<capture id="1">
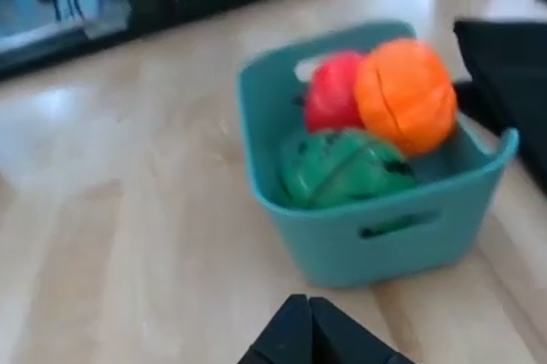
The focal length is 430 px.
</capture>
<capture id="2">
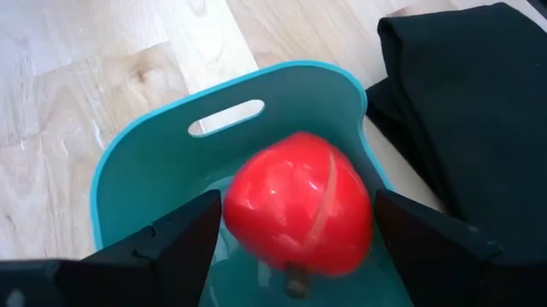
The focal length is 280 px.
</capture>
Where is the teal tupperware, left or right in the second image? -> left
